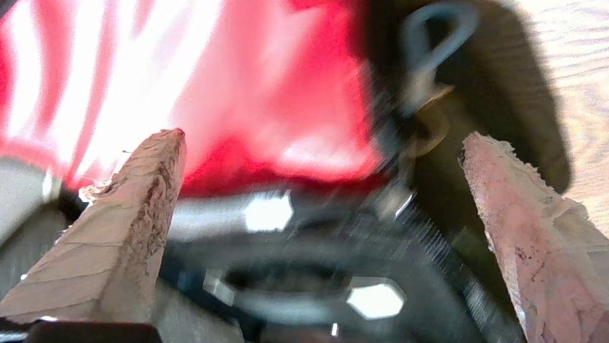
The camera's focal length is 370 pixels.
Question: Which sits further from the lens, the spot at pixel 497,50 or the spot at pixel 531,138?
Answer: The spot at pixel 531,138.

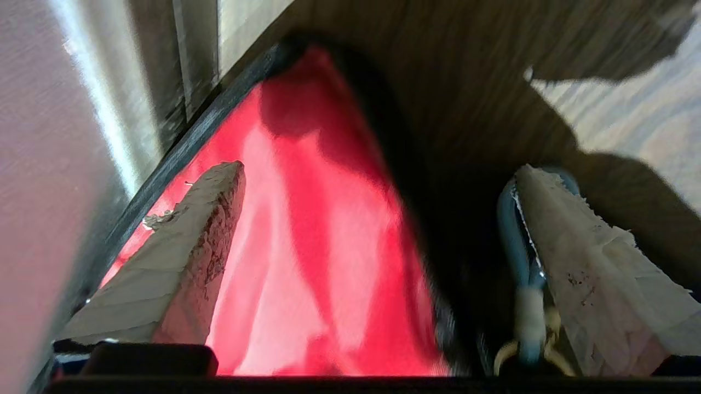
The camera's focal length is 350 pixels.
Question: Which sits further from the lens, the spot at pixel 39,181 or the spot at pixel 612,163?
Answer: The spot at pixel 612,163.

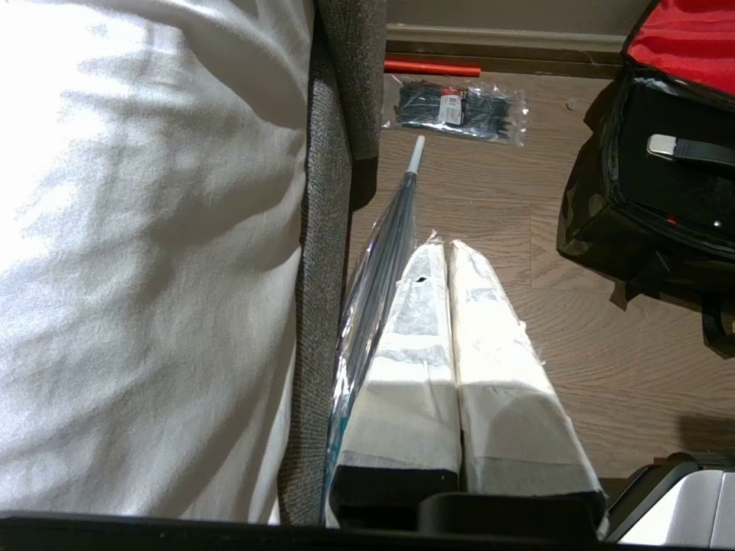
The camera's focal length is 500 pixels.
Question: Which sits further from the lens, the spot at pixel 592,168 or the spot at pixel 200,249?
Answer: The spot at pixel 592,168.

